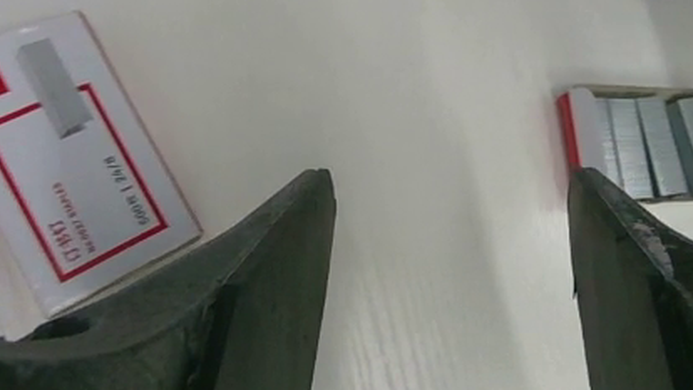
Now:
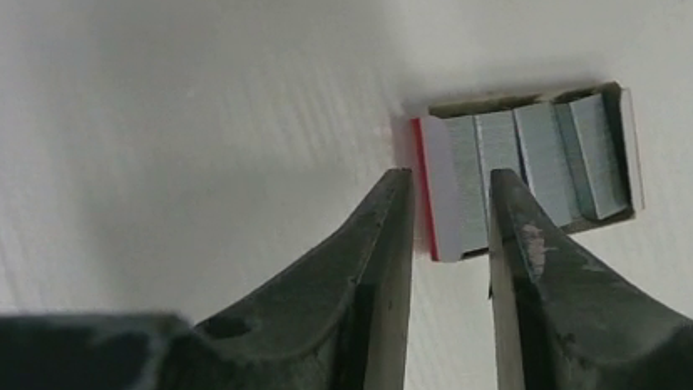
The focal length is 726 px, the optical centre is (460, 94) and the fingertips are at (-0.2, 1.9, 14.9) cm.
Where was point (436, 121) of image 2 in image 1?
[584, 92]
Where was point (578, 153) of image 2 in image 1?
[686, 140]
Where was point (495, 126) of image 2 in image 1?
[624, 109]
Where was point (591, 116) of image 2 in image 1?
out of view
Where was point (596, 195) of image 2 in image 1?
out of view
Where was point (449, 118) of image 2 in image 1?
[592, 95]
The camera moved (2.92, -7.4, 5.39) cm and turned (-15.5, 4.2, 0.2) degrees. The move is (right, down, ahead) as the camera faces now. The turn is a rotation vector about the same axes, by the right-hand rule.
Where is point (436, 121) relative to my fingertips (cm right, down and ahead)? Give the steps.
Match in image 1: (584, 92)
Lens distortion: small
With the camera's turn undone = (584, 92) rotated by (15.5, -4.2, -0.2) degrees = (533, -109)
Parallax in y = -109 - 121 = -230 px
Pixels from centre = -109 - 94 = -203 px
Depth = (focal length * move down - pixels from centre * move ahead) / parallax = (726 * (-7.4) - (-203) * 5.39) / (-230) = (-5372.4 - (-1094.17)) / (-230) = -4278.23 / (-230) = 18.6 cm
Right of the camera = (x - centre x) * depth / focal length = (436 - 460) * 18.6 / 726 = -0.6 cm
Down from the camera = (y - centre y) * depth / focal length = (121 - 94) * 18.6 / 726 = 0.7 cm
From the fingertips = (right, down, depth) - fingertips = (-0.6, 0.7, 18.6) - (-0.2, 1.9, 14.9) = (-0.4, -1.2, 3.7) cm
Between the fingers? no
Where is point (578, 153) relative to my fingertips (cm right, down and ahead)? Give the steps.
Match in image 1: (686, 140)
Lens distortion: small
With the camera's turn undone = (686, 140) rotated by (15.5, -4.2, -0.2) degrees = (632, -58)
Parallax in y = -58 - 153 = -211 px
Pixels from centre = -58 - 94 = -152 px
Depth = (focal length * move down - pixels from centre * move ahead) / parallax = (726 * (-7.4) - (-152) * 5.39) / (-211) = (-5372.4 - (-819.28)) / (-211) = -4553.12 / (-211) = 21.6 cm
Right of the camera = (x - centre x) * depth / focal length = (578 - 460) * 21.6 / 726 = 3.5 cm
Down from the camera = (y - centre y) * depth / focal length = (153 - 94) * 21.6 / 726 = 1.8 cm
From the fingertips = (right, down, depth) - fingertips = (3.5, 1.8, 21.6) - (-0.2, 1.9, 14.9) = (3.7, -0.1, 6.7) cm
Between the fingers? no
